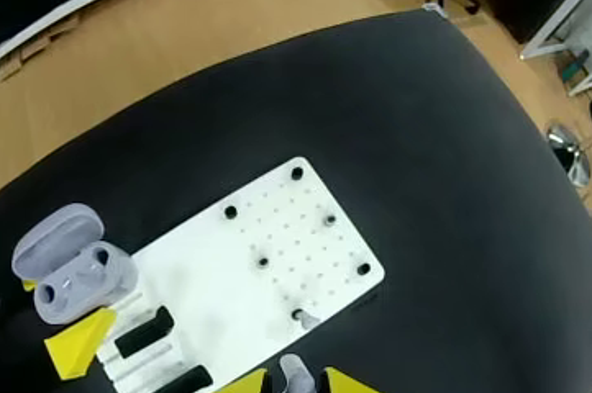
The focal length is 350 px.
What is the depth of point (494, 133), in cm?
42.5
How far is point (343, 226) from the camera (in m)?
0.36
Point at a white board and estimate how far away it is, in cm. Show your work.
Pixel: (277, 251)
Edges: (184, 224), (267, 357)
Apparent size = √((267 - 184)² + (357 - 224)²) = 157 px
Actual size ≈ 15.7 cm
Distance from the camera = focal length · actual size / apparent size = 350 · 15.7 / 157 = 35.0 cm
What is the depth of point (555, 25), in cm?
124.8
